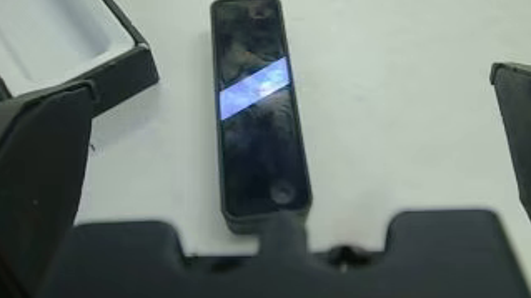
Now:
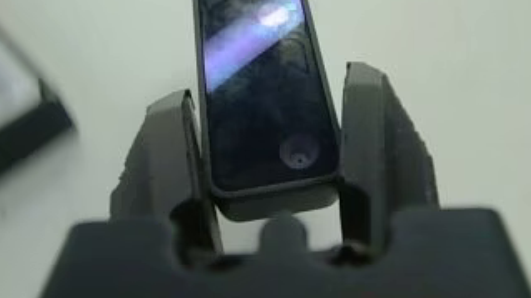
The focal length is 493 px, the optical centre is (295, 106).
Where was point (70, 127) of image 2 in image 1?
[153, 76]
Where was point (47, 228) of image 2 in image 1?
[132, 163]
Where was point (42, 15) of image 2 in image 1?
out of view
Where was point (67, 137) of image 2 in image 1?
[148, 84]
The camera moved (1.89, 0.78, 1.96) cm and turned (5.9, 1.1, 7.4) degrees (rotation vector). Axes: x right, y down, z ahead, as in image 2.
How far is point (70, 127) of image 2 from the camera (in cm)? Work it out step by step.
Same point in image 1: (153, 76)
Lens distortion: small
Corrected for the turn = (153, 76) rotated by (-5.9, -1.1, -7.4) degrees = (143, 146)
Shift in x = 143 - 70 = 73 px
Pixels from centre = 143 - 295 = -152 px
Depth = (focal length × move right - pixels from centre × move ahead) / shift = (493 × 1.89 - (-152) × 1.96) / 73 = (931.77 - (-297.92)) / 73 = 1229.69 / 73 = 16.8 cm
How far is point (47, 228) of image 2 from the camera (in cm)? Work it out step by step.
Same point in image 1: (132, 163)
Lens distortion: small
Corrected for the turn = (132, 163) rotated by (-5.9, -1.1, -7.4) degrees = (130, 238)
Shift in x = 130 - 47 = 83 px
Pixels from centre = 130 - 295 = -165 px
Depth = (focal length × move right - pixels from centre × move ahead) / shift = (493 × 1.89 - (-165) × 1.96) / 83 = (931.77 - (-323.4)) / 83 = 1255.17 / 83 = 15.1 cm
